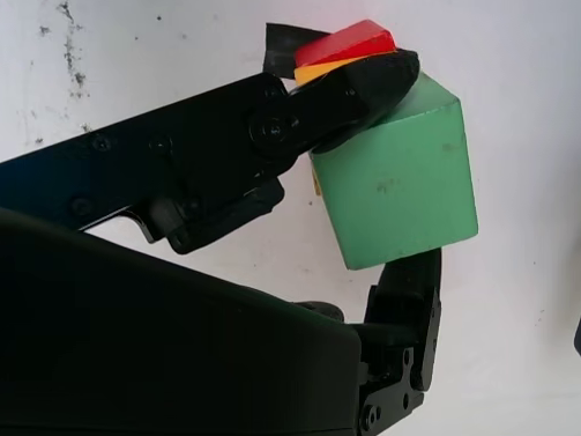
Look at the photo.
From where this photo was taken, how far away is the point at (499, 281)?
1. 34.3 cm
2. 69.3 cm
1
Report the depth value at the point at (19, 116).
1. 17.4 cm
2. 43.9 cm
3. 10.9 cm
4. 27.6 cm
4
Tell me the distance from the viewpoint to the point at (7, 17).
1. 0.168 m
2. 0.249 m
2
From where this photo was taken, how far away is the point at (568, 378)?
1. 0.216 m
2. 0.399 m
2
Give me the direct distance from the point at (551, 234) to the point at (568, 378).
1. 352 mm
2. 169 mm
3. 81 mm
2
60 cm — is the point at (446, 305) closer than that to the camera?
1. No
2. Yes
2
